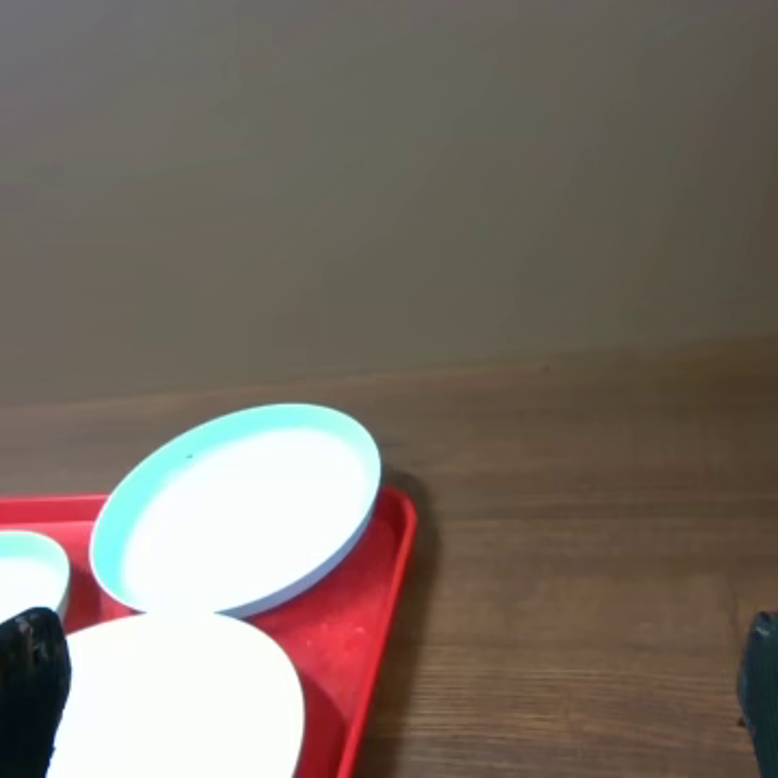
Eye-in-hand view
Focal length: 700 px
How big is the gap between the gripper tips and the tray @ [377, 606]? Distance is 285 millimetres.
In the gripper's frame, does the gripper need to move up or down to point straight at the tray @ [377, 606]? You'd move down.
